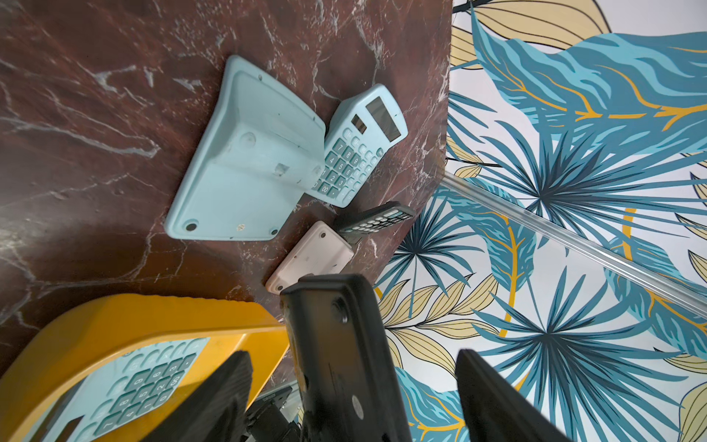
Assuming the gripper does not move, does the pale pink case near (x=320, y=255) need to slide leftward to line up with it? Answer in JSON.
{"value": false}

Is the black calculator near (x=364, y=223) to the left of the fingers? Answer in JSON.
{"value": false}

